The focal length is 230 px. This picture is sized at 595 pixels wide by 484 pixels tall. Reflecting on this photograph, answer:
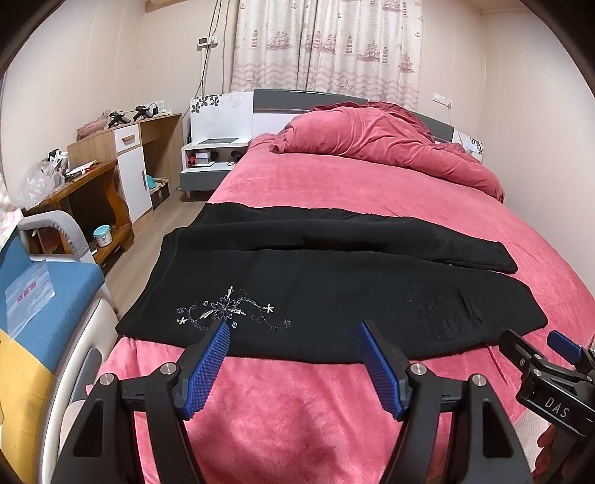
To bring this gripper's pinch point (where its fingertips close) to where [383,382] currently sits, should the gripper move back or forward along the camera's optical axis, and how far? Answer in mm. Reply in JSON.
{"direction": "back", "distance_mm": 57}

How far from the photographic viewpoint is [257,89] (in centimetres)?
145.5

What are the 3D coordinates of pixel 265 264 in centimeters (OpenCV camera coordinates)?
(-4.2, 0.8, 36.6)

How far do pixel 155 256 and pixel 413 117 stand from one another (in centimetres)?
224.5

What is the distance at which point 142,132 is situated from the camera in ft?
4.185

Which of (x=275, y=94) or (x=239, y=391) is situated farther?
(x=275, y=94)

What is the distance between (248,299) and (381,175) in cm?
84.2

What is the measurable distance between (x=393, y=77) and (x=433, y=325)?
210.8 cm

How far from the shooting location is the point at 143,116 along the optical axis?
4.350 ft

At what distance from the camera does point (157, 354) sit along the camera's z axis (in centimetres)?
23.6

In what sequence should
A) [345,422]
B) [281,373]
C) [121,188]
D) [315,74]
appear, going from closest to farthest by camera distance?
[345,422] → [281,373] → [121,188] → [315,74]

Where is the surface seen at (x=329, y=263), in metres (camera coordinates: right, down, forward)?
(0.062, 0.006, 0.373)

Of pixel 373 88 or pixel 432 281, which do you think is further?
pixel 373 88

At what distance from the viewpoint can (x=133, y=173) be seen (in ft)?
3.762

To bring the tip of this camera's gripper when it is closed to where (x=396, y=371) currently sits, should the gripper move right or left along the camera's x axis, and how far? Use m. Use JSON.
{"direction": "right", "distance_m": 0.039}

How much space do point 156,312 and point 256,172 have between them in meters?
0.667

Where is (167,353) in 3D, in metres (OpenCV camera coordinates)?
(-0.157, 0.117, 0.241)

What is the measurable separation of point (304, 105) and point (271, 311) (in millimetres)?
1795

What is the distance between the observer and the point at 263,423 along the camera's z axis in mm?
189

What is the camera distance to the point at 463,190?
97.5cm

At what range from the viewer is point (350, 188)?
2.321 ft

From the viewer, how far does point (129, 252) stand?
1.141 meters

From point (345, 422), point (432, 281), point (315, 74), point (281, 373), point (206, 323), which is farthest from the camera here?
point (315, 74)

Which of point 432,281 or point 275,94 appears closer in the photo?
point 432,281

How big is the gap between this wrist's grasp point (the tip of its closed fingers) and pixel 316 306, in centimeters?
18.2

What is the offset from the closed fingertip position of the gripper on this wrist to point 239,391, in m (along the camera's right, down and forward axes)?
(-0.057, 0.108, 0.086)

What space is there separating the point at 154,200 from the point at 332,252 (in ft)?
5.601
